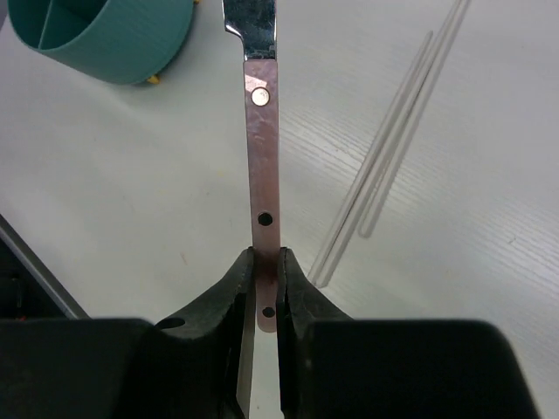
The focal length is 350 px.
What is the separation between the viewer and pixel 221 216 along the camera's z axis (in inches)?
12.18

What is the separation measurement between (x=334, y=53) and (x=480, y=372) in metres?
0.286

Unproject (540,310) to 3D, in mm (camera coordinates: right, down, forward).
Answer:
(162, 61, 213)

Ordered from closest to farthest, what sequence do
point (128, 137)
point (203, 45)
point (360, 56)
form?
point (360, 56) < point (203, 45) < point (128, 137)

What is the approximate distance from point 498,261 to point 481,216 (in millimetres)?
31

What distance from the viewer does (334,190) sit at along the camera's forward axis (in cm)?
27.1

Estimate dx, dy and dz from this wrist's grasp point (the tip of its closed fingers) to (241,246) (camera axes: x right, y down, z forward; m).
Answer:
(-0.029, 0.011, 0.151)

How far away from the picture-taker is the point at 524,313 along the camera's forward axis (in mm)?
216

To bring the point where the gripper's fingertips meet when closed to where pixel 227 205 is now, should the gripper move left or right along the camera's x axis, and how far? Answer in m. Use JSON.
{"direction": "left", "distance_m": 0.042}

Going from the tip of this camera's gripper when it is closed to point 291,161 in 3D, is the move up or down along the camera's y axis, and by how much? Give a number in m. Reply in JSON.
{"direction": "up", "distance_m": 0.061}

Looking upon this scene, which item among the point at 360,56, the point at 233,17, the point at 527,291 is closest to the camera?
the point at 233,17

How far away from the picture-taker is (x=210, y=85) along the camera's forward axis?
1.062ft

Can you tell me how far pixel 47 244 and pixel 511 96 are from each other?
18.77 inches

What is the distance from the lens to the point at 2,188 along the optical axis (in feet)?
1.462

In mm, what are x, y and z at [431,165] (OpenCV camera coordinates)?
(107, -33, 243)

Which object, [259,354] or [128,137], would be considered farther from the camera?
[128,137]

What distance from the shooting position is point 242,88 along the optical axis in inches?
12.19

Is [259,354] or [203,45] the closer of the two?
[259,354]

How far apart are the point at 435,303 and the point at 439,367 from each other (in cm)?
23.1

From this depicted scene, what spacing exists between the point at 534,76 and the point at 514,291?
0.461 ft

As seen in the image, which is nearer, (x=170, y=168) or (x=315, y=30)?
(x=315, y=30)

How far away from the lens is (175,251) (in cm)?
32.7

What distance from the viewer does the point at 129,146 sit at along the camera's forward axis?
360 millimetres

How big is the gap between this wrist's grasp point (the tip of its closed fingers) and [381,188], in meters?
0.138

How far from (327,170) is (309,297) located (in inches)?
7.58

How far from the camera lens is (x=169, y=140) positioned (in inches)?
13.33

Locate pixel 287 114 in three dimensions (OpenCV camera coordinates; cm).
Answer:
(0.5, -8.2, 29.0)
